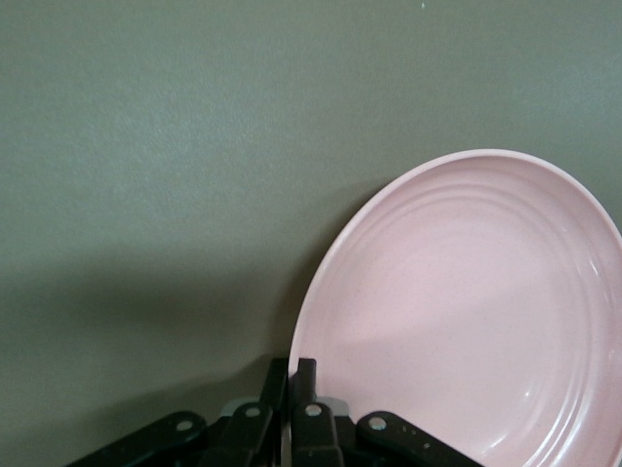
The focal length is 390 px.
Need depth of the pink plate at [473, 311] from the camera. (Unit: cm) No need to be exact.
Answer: 18
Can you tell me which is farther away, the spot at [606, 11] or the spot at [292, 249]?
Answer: spot at [606, 11]
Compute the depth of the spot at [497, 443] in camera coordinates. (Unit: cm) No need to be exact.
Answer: 19
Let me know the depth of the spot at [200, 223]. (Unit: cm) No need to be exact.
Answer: 16
